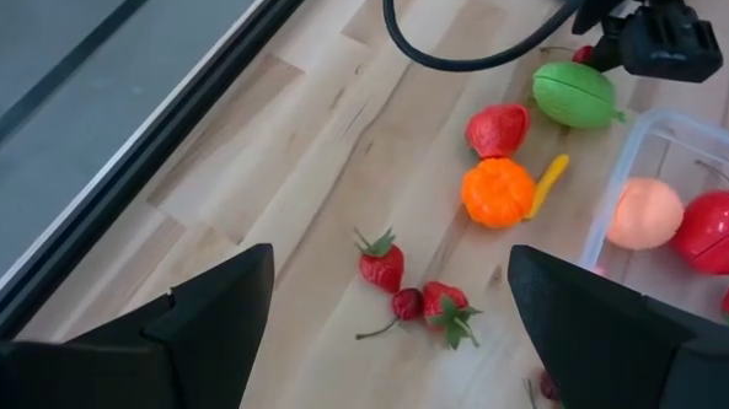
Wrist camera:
from the fingertips to the cherry, what's the x, y, z offset in mm? axes are x right, y down, z forward.
(24, 58, 165)
